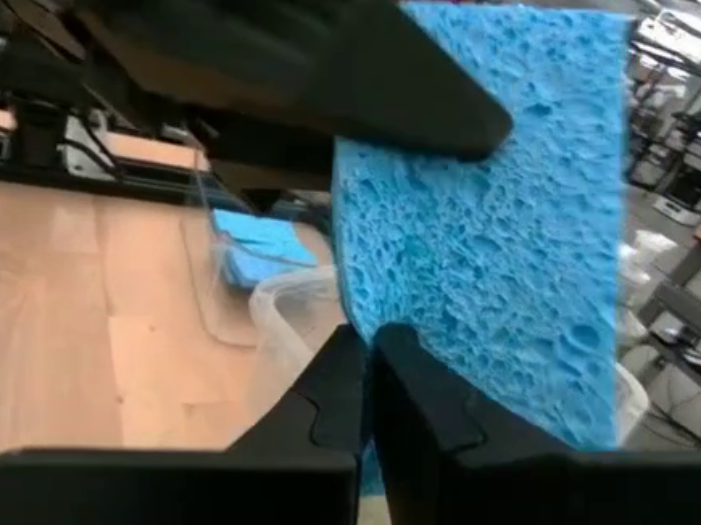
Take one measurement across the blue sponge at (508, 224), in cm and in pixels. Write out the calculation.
Physical span: about 5.6 cm
Edges: (334, 220), (619, 228)
Span in pixels = sqrt((619 - 334)^2 + (228 - 220)^2) = 285 px
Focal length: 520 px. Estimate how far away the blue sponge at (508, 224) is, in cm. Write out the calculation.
Distance = focal length * physical span / span in pixels = 520 * 5.6 / 285 = 10.2 cm
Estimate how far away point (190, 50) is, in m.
0.10
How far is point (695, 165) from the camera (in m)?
5.31
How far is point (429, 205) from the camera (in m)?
0.10
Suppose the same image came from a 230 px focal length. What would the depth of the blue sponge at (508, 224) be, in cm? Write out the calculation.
Distance = focal length * physical span / span in pixels = 230 * 5.6 / 285 = 4.5 cm
